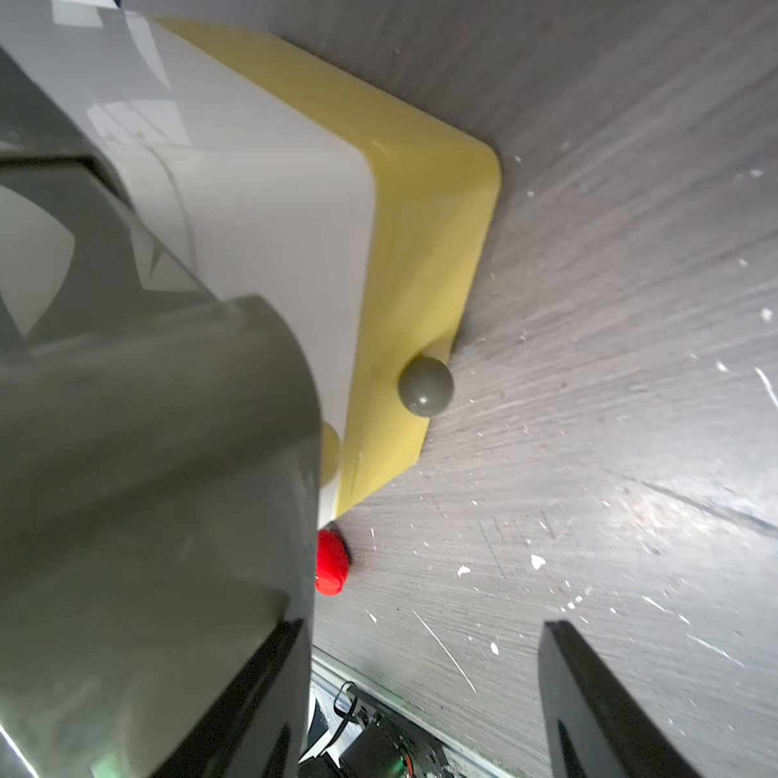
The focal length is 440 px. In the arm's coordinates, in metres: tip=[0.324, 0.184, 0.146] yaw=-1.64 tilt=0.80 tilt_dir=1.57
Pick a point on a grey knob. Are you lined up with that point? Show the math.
Grey knob: pixel (427, 387)
Spot straight below the gripper: (672, 409)
Offset right in the image ≈ -0.094 m
Offset up in the image ≈ -0.011 m, ignoring height (the point only appears above the landing spot because of the viewpoint)
Image right, in the arm's axes = (cos(yaw), sin(yaw)) = (cos(-1.64), sin(-1.64)) = (-0.069, -0.998)
Image up, in the arm's axes = (-sin(yaw), cos(yaw)) = (0.998, -0.069)
Move = offset right × image right + offset up × image up = -0.094 × (-0.069, -0.998) + (-0.011) × (0.998, -0.069) = (-0.004, 0.095) m
Goal = tip + move = (0.324, 0.184) + (-0.004, 0.095) = (0.320, 0.279) m
Length of the move = √((-0.004)² + 0.095²) = 0.095 m
Lined up (within 0.02 m)? 0.095 ≥ 0.02, so no
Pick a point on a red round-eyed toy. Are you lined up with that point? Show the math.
Red round-eyed toy: pixel (330, 561)
Spot straight below the gripper: (672, 409)
Offset right in the image ≈ -0.248 m
Offset up in the image ≈ -0.261 m
Image right, in the arm's axes = (cos(yaw), sin(yaw)) = (cos(-1.64), sin(-1.64)) = (-0.069, -0.998)
Image up, in the arm's axes = (-sin(yaw), cos(yaw)) = (0.998, -0.069)
Move = offset right × image right + offset up × image up = -0.248 × (-0.069, -0.998) + (-0.261) × (0.998, -0.069) = (-0.243, 0.266) m
Goal = tip + move = (0.324, 0.184) + (-0.243, 0.266) = (0.081, 0.450) m
Length of the move = √((-0.243)² + 0.266²) = 0.360 m
Lined up (within 0.02 m)? 0.360 ≥ 0.02, so no
